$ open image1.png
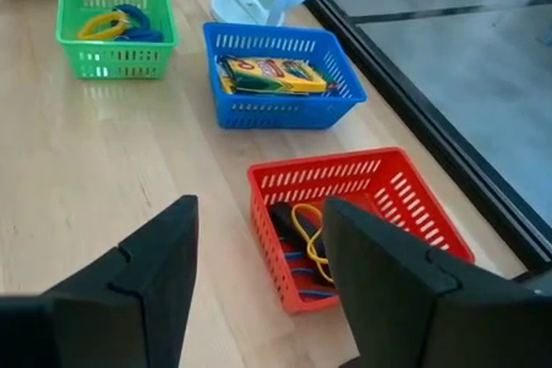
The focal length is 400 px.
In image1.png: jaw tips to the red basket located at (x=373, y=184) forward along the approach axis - 24.4 cm.
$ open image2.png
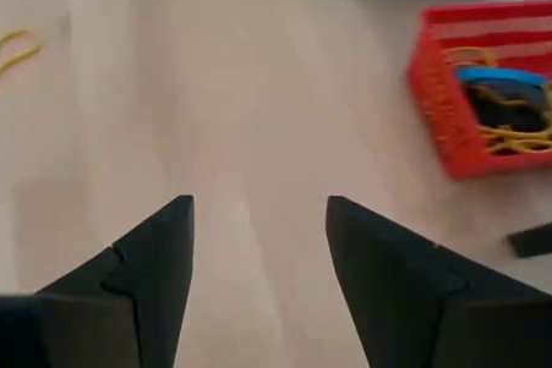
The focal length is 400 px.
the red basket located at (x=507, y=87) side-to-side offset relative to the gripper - Right 16.6 cm.
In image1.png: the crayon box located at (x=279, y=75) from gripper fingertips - 32.6 cm.
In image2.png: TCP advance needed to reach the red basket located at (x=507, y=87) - 15.2 cm.
